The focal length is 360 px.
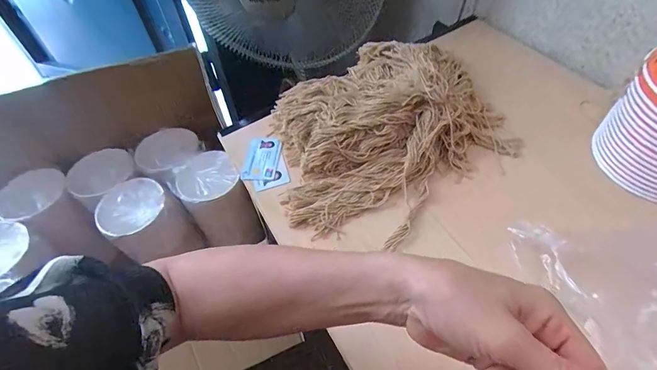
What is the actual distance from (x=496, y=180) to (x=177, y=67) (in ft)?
2.567

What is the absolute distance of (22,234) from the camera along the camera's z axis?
880 millimetres

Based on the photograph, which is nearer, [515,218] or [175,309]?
[175,309]

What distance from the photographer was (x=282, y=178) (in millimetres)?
569

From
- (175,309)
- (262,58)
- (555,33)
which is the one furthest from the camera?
(262,58)

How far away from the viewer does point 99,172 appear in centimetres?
100.0

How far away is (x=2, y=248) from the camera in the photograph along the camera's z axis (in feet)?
2.847

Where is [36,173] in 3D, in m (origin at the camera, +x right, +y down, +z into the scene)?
(-0.783, -0.030, 0.978)

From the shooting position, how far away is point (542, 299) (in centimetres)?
21.9

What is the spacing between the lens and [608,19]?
588 mm

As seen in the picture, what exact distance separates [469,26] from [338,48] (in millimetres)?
300

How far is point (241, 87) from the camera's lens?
1.078 meters

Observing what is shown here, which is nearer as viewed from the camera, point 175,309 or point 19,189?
point 175,309

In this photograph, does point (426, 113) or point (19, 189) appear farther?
point (19, 189)

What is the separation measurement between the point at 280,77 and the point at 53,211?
0.699 m

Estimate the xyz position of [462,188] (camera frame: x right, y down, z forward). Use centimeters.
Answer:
(19.3, 0.5, 52.3)

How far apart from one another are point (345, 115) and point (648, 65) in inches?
14.77

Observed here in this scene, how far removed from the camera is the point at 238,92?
1.110 meters

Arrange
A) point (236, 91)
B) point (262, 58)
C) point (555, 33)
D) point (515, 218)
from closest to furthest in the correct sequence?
point (515, 218), point (555, 33), point (262, 58), point (236, 91)

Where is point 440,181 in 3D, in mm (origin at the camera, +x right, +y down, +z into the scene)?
(162, -5, 527)

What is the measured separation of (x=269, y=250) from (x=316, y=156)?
25.3cm

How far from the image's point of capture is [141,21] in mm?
1123

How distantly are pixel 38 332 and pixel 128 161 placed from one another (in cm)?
87.3
